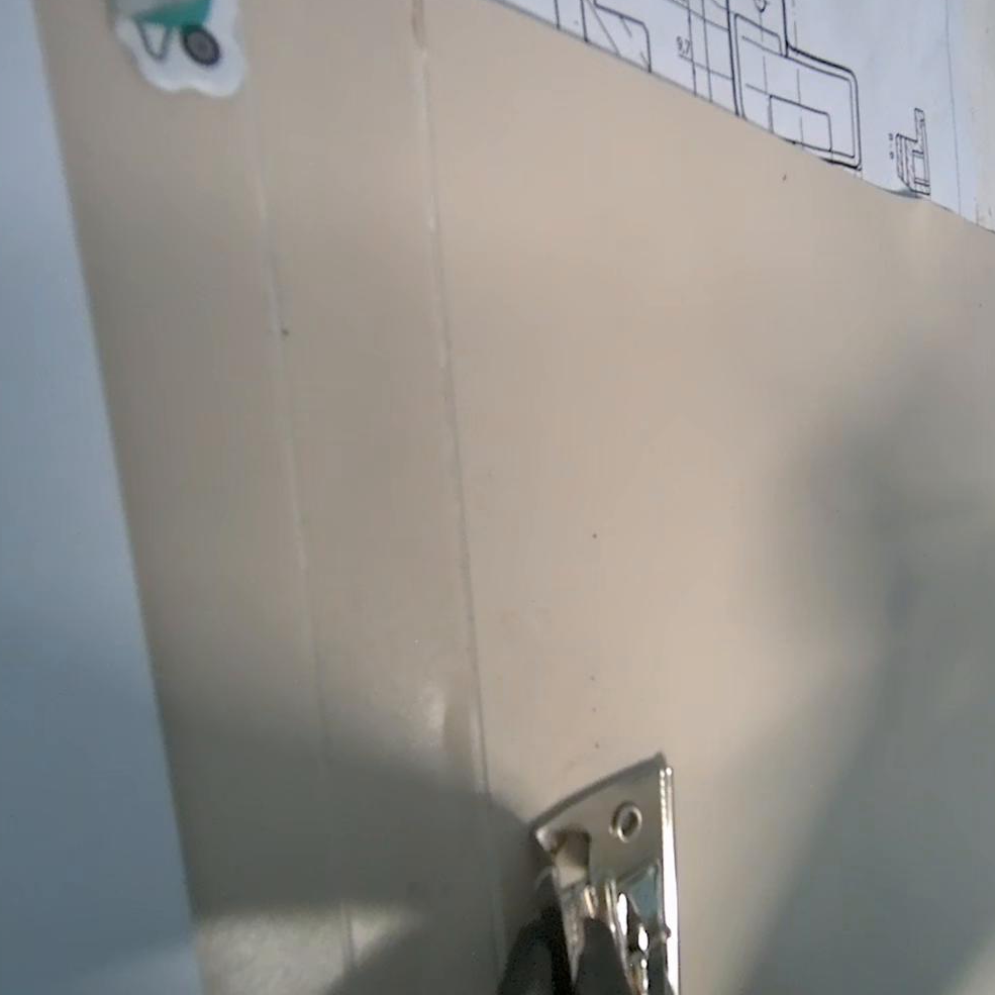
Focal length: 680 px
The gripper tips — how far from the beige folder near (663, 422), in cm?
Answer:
It's 7.6 cm.
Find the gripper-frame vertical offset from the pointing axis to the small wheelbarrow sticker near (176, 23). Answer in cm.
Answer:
The gripper should go 10.2 cm up.
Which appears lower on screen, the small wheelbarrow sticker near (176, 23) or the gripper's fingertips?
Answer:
In the photo, the gripper's fingertips appear lower than the small wheelbarrow sticker near (176, 23).
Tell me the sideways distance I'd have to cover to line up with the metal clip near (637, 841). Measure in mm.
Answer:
Estimate: 15 mm right.
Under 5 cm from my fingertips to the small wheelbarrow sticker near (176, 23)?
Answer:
No.
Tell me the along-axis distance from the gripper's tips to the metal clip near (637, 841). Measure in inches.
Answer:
Approximately 0.8 in.
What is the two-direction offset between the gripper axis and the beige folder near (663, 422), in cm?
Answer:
To line the gripper up with the beige folder near (663, 422) in its own frame, it should move 1.9 cm right and 5.5 cm up.
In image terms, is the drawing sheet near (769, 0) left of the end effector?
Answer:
No.
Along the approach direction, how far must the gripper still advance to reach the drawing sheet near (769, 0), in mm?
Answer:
It's 100 mm.
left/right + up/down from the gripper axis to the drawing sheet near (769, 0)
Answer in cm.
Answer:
Move the gripper 4.3 cm right and 11.8 cm up.
